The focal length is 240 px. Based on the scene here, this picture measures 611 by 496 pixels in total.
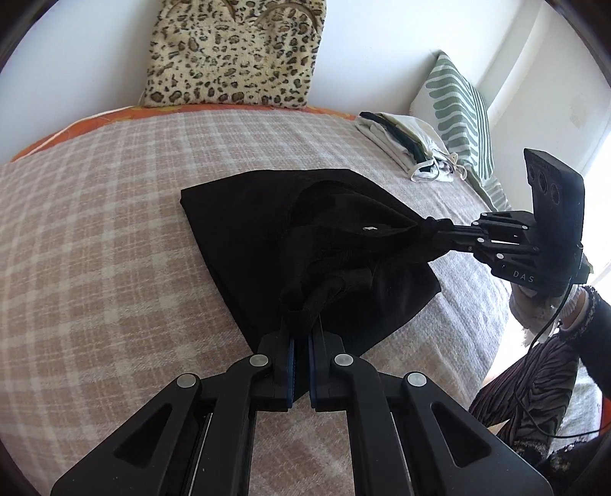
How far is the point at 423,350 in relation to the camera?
18.9 cm

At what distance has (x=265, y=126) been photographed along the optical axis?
0.354 m

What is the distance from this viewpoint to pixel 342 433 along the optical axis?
5.02 inches

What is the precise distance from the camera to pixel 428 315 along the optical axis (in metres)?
0.217

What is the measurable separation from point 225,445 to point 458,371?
0.810 feet

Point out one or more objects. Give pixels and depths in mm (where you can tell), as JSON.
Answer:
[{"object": "green-striped pillow", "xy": [458, 111], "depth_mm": 599}, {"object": "checked bedspread", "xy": [96, 248]}, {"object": "leopard-print cushion", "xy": [237, 53]}, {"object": "black garment", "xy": [248, 229], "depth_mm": 184}]

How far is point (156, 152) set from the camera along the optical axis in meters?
0.237

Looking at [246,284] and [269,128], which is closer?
[246,284]

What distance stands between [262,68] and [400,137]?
0.323 m

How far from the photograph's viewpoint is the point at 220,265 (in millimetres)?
170

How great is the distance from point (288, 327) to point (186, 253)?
12.1 cm

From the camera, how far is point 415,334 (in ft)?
0.649

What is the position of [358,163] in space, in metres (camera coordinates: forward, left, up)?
(0.366, -0.095, 0.149)

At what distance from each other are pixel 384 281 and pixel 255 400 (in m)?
0.166

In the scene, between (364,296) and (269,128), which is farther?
(269,128)

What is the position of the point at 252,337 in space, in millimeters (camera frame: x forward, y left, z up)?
(148, 32, -56)

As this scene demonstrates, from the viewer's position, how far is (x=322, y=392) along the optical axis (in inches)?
2.53

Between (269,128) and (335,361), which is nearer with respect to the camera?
(335,361)
